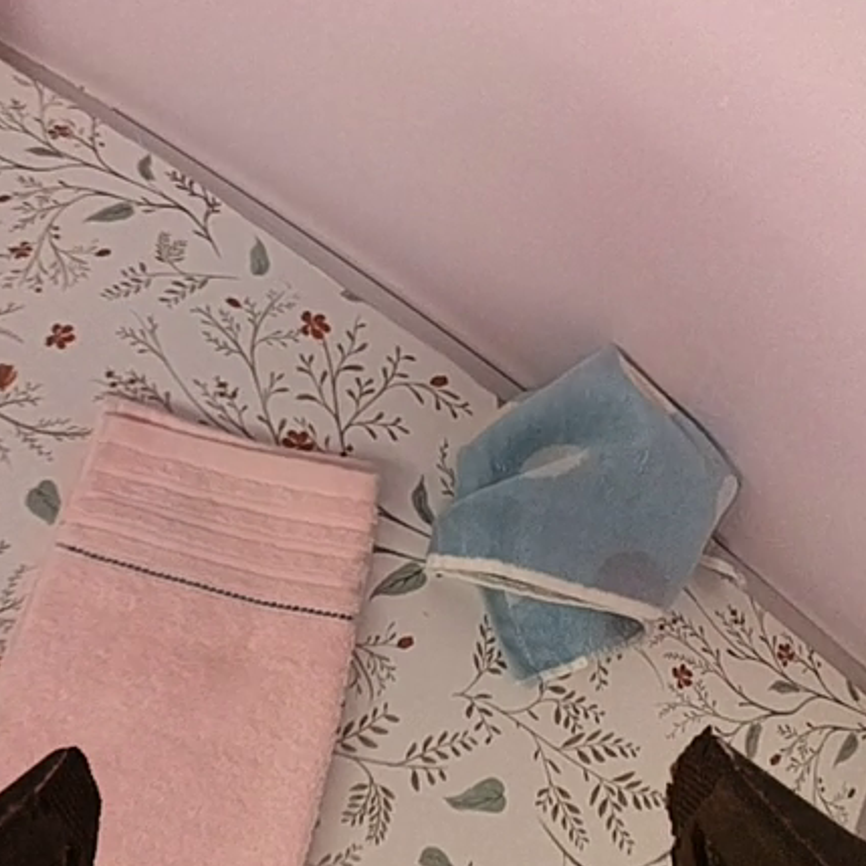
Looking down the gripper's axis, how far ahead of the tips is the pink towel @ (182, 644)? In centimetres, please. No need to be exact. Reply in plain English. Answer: Roughly 17cm ahead of the tips.
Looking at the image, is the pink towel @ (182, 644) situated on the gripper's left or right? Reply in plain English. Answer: It's left for the pink towel @ (182, 644).
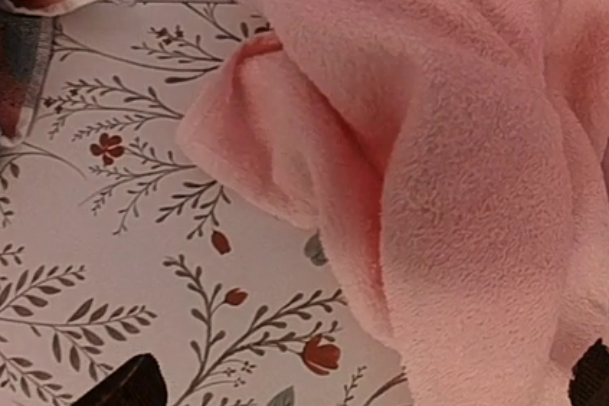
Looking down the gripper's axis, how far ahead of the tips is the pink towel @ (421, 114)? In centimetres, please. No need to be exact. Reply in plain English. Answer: Roughly 9cm ahead of the tips.
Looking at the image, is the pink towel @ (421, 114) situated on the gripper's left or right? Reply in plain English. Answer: It's right for the pink towel @ (421, 114).
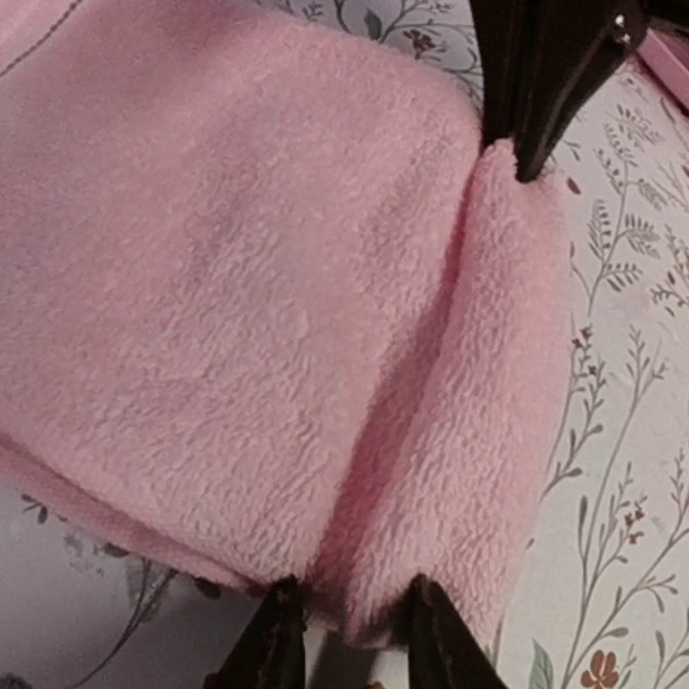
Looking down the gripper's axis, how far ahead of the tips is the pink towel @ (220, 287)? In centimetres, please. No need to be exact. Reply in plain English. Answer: Roughly 3cm ahead of the tips.
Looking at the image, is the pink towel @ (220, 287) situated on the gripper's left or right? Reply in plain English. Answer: It's left for the pink towel @ (220, 287).
